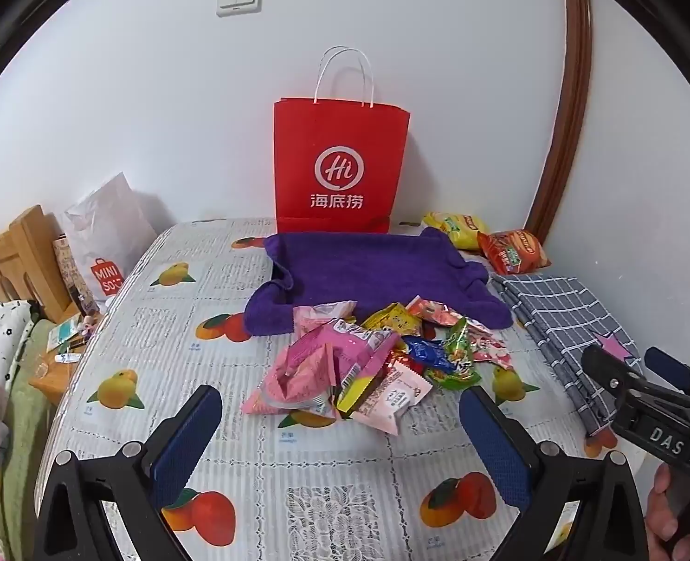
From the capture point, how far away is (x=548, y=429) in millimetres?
248

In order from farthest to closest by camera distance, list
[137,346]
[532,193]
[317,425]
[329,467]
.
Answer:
[532,193] > [137,346] > [317,425] > [329,467]

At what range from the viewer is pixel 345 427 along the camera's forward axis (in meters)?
0.254

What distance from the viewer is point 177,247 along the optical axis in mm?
509

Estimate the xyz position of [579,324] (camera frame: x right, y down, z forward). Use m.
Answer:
(0.432, 0.068, 0.389)

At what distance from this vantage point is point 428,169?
61.1cm

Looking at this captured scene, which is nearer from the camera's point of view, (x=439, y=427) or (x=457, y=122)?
(x=439, y=427)

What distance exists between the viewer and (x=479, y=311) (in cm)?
38.4

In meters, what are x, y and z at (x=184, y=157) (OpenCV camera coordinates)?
(-0.350, -0.281, 0.521)

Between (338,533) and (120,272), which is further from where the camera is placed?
(120,272)

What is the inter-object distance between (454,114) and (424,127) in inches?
3.23

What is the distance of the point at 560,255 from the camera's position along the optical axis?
634 millimetres

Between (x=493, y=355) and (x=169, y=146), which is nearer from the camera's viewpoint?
(x=493, y=355)

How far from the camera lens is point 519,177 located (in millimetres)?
636

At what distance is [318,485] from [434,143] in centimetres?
65.5

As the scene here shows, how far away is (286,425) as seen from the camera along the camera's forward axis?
0.250 metres

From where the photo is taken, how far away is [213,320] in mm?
359

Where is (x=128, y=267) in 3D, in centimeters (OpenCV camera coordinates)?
(-47.2, -4.1, 49.6)

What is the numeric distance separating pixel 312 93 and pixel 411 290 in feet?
1.407

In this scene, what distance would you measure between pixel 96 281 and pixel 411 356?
69.5cm

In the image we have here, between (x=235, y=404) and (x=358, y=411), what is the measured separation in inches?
5.13

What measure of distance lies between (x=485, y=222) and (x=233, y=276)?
0.646 m

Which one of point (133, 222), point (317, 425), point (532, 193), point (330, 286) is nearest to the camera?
point (317, 425)
